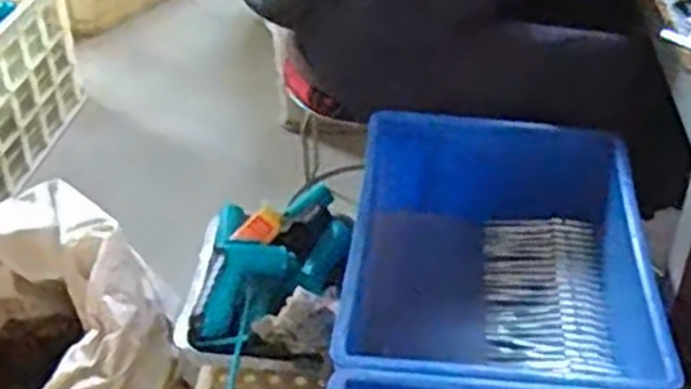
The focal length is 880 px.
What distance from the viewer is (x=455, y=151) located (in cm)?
106.5

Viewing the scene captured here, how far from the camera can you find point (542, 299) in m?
0.977

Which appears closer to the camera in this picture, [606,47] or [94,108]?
[606,47]

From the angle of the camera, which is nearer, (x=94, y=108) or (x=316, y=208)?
(x=316, y=208)

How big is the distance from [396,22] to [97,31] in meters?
1.142

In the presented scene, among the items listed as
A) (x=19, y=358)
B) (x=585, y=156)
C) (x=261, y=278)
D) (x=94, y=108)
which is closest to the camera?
(x=261, y=278)

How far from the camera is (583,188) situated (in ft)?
3.536

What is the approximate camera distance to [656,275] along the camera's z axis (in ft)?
2.762

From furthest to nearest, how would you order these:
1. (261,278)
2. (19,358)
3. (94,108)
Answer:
1. (94,108)
2. (19,358)
3. (261,278)

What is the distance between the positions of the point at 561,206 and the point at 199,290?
1.490 feet

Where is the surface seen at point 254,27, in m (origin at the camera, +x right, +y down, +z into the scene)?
(-0.214, -0.393, 2.090)

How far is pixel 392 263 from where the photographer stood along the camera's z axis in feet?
3.581

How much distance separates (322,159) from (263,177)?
0.167 metres

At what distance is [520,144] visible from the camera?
41.96 inches

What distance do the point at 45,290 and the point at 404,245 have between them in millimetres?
449

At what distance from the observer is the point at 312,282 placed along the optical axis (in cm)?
99.4

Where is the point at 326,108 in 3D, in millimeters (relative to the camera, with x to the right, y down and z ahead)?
(-26, -121, 1245)

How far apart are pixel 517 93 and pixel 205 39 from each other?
110.1cm

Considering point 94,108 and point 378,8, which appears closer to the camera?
point 378,8

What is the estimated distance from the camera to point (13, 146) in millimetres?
1535

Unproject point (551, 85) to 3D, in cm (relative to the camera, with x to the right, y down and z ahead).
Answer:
(27.0, -14.3, 115.1)

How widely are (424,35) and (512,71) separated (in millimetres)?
125

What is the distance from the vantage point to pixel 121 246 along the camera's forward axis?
40.92 inches
